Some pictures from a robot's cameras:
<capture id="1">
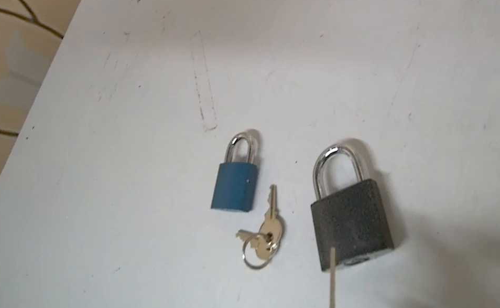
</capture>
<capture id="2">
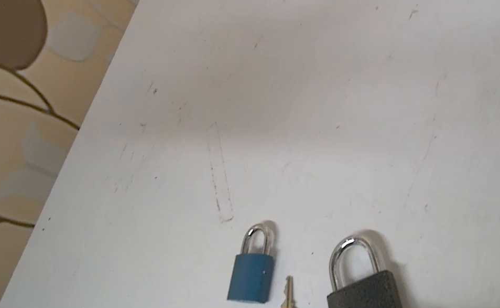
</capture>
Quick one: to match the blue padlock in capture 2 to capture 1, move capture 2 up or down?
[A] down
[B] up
B

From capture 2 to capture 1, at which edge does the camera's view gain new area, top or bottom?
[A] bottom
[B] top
A

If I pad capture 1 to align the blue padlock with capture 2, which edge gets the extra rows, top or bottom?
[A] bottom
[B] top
B

